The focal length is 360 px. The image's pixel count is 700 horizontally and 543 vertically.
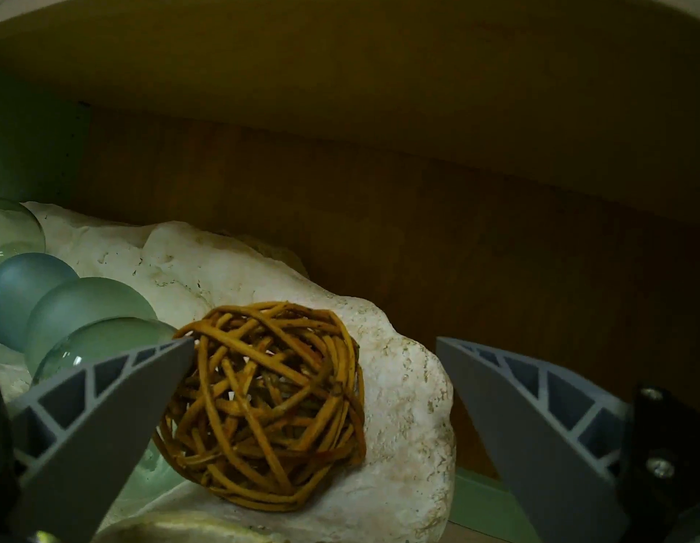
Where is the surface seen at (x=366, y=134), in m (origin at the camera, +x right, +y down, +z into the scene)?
(0.016, -0.124, 0.315)

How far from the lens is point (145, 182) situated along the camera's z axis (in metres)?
0.46

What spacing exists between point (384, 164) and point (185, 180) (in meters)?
0.27

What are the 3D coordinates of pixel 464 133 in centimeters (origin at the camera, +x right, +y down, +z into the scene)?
(8.1, -9.5, 24.2)

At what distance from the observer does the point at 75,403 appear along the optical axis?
6.7 centimetres

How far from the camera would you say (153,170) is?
457 mm

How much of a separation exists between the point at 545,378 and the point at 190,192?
45.8cm

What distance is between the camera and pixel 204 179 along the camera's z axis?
43.2 centimetres

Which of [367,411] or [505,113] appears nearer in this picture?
[367,411]

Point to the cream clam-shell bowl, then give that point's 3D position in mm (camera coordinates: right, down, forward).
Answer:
(402, 470), at (20, 75, 132)

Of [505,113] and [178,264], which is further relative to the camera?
[178,264]

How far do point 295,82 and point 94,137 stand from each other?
0.47 meters

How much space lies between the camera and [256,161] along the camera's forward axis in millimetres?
409

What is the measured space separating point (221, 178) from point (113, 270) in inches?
6.62

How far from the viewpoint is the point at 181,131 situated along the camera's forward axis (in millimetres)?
440

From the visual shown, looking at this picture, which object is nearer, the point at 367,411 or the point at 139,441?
the point at 139,441

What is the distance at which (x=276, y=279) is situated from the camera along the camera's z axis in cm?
23.8

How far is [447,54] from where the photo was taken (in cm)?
13.8
